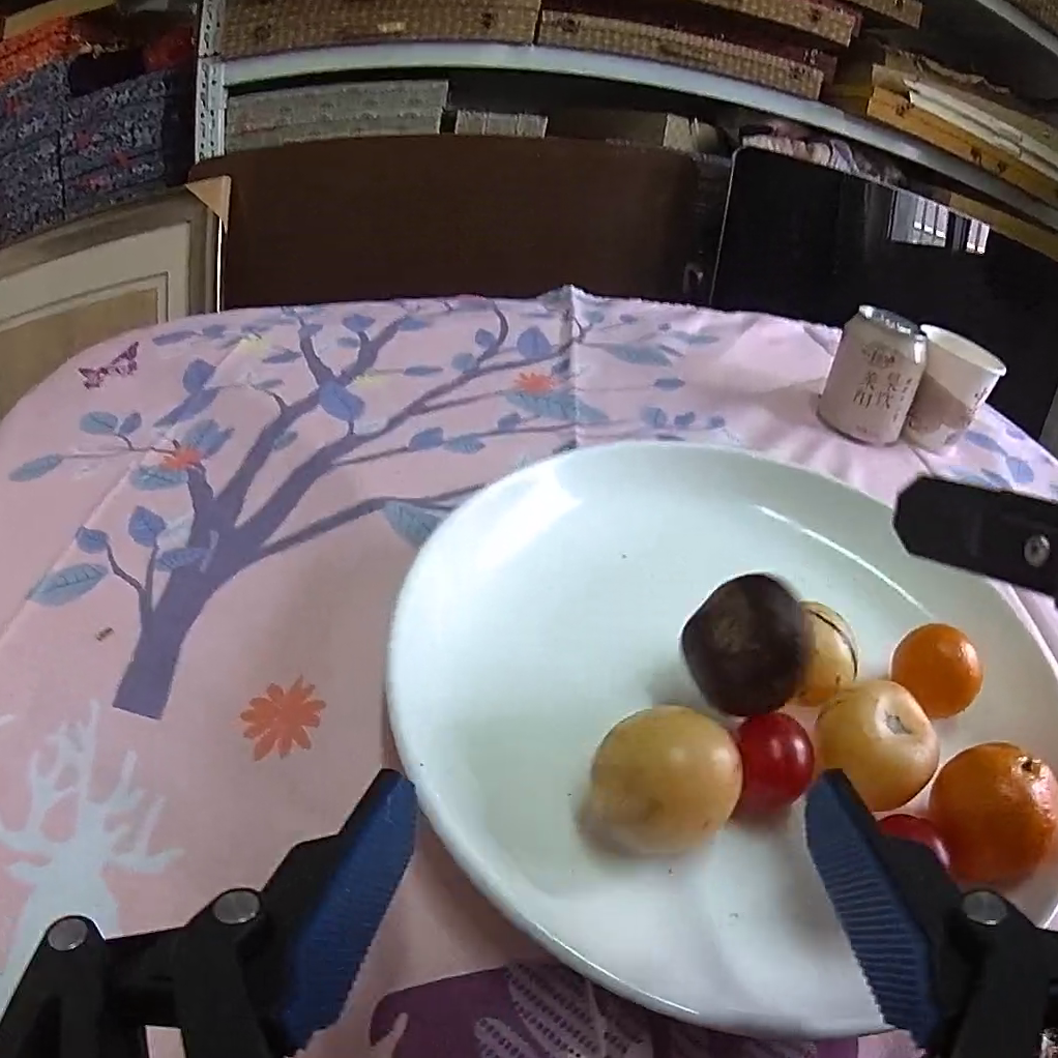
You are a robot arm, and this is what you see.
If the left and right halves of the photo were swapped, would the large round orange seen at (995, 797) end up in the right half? no
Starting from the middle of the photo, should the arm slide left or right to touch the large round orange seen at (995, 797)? right
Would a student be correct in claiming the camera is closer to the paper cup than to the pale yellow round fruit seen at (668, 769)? no
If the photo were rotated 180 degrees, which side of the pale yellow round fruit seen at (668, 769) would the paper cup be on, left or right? left
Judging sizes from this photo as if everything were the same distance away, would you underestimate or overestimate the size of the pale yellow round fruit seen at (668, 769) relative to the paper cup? overestimate
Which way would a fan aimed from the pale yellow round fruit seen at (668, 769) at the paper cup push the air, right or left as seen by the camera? right
